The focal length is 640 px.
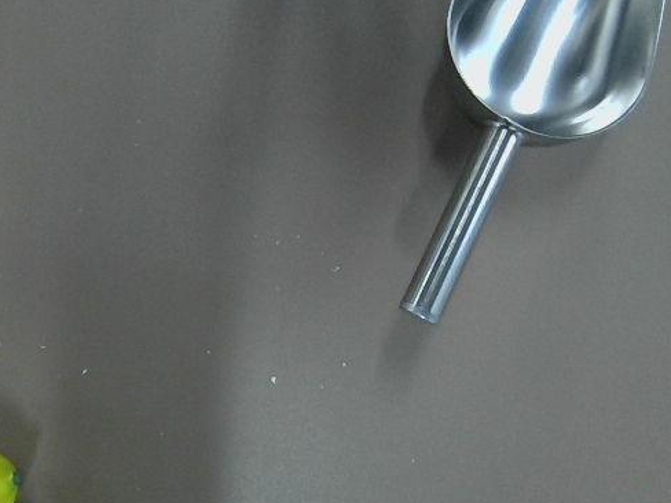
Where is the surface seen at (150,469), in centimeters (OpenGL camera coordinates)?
(-9.6, -11.4, -33.0)

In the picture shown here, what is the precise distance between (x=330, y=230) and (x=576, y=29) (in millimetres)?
154

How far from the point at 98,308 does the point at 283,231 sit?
0.104m

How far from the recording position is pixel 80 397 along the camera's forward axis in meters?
0.326

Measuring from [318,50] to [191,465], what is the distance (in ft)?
0.740

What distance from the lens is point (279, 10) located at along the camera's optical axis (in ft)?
1.062

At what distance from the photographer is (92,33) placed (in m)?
0.318

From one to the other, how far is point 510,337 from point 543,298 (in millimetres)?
26

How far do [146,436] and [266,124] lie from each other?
17.4 centimetres

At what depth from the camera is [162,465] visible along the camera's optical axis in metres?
0.330

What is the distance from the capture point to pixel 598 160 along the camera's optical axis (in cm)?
33.7

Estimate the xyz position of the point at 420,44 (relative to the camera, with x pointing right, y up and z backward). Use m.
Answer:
(0.044, 0.107, -0.329)

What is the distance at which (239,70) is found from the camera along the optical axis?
1.063 ft

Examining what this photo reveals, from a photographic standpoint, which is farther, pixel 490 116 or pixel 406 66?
pixel 406 66

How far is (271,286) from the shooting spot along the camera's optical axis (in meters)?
0.330

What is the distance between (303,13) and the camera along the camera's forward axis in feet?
1.065

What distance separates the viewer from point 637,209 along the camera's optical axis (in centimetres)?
34.0

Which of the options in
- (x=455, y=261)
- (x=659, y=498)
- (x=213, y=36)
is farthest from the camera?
(x=659, y=498)

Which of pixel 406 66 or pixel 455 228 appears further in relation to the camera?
pixel 406 66

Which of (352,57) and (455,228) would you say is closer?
(455,228)

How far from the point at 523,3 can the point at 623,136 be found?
0.090 meters

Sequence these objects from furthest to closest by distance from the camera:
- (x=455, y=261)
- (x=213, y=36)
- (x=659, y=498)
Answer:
(x=659, y=498)
(x=213, y=36)
(x=455, y=261)

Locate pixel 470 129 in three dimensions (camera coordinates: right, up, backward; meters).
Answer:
(0.070, 0.063, -0.333)
